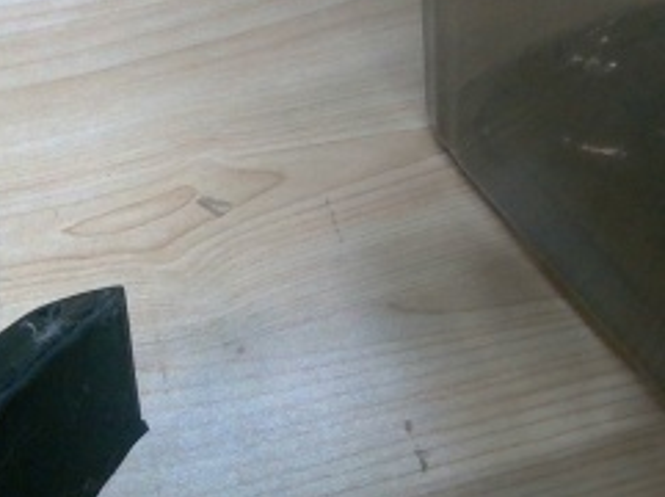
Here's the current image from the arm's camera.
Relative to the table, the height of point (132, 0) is 0 millimetres.
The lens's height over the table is 134 millimetres.
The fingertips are 32 millimetres off the table.
